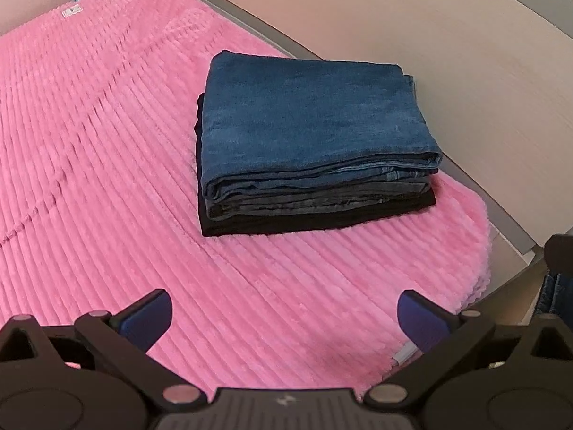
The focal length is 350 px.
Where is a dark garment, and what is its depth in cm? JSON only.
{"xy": [285, 124], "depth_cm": 44.8}
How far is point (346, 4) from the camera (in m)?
0.54
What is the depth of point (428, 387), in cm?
6.1
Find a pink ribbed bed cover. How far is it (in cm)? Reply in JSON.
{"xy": [54, 144], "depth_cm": 52.3}
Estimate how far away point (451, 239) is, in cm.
46.9
